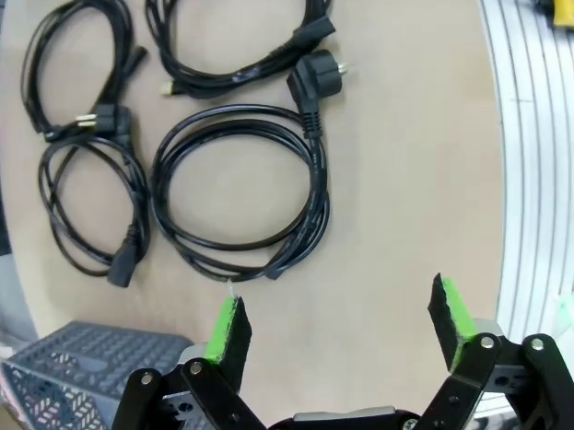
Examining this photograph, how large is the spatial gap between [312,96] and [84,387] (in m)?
0.299

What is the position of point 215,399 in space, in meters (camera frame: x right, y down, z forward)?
(-0.019, 0.050, 0.079)

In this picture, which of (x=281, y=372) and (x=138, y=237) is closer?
(x=138, y=237)

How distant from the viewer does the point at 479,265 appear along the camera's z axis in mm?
267

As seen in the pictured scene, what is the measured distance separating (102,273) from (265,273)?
7.77 inches

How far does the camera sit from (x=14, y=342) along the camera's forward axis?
5.431 ft

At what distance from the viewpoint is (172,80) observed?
281mm

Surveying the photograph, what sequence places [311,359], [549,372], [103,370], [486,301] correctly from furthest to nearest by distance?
[311,359]
[486,301]
[103,370]
[549,372]

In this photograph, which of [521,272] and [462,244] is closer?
[462,244]

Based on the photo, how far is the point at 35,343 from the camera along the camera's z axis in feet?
0.943

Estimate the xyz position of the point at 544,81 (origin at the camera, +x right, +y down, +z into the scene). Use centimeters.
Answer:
(35.7, -18.8, 33.8)

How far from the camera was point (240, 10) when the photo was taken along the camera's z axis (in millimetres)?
260

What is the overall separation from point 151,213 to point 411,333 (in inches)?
10.80

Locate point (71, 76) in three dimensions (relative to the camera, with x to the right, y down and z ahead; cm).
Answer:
(-24.2, -15.6, 29.8)

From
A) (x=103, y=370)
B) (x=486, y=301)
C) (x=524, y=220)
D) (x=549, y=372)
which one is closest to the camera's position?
(x=549, y=372)

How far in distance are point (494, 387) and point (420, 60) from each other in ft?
0.822

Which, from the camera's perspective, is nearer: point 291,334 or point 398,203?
point 398,203

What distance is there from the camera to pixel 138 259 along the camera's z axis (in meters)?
0.306

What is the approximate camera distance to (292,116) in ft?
0.873

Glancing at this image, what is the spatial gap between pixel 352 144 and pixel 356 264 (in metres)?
0.104

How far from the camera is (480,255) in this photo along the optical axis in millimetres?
266

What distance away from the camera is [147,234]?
299mm

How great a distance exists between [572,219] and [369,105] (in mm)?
383
